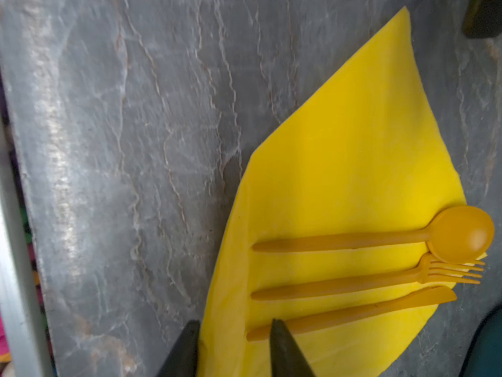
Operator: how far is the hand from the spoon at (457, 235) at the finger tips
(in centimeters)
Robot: 17.5 cm
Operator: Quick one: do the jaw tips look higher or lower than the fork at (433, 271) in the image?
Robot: lower
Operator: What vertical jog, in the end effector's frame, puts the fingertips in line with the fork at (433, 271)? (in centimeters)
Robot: 4.2 cm down
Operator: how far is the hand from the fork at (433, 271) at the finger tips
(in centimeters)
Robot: 17.7 cm
